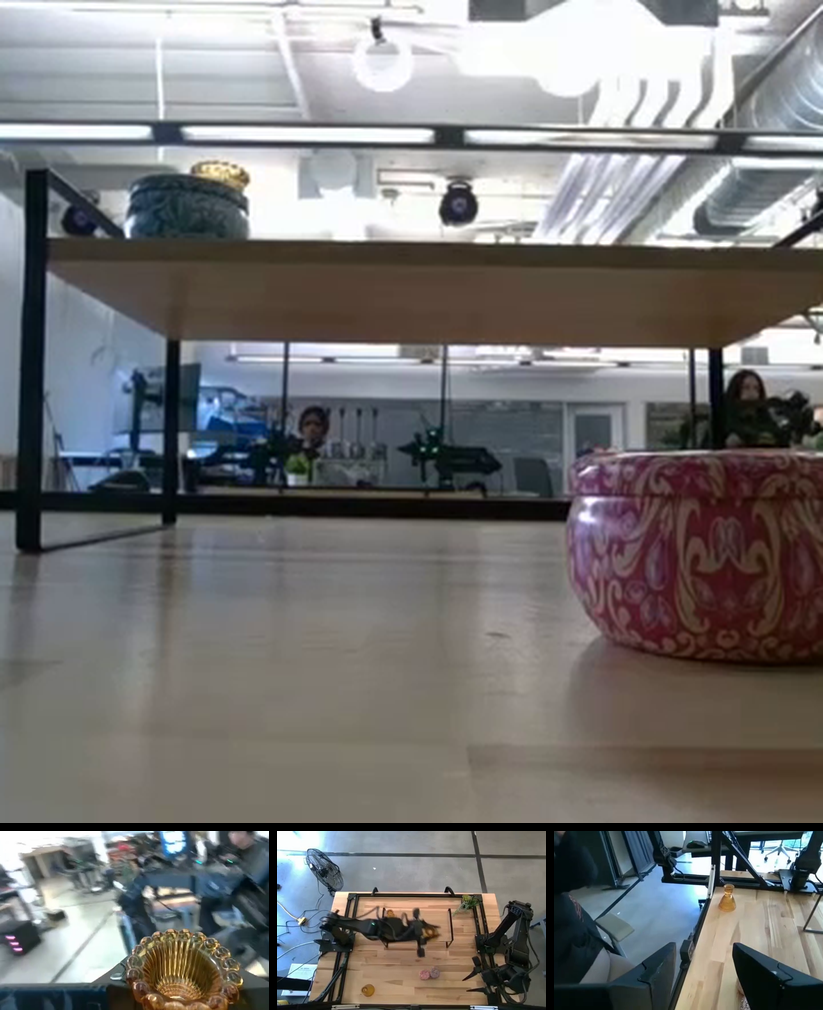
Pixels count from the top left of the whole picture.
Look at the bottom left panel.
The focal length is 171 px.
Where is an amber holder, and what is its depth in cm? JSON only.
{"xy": [183, 969], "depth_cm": 8.6}
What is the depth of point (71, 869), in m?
4.889
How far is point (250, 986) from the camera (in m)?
0.056
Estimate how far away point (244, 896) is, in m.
0.306
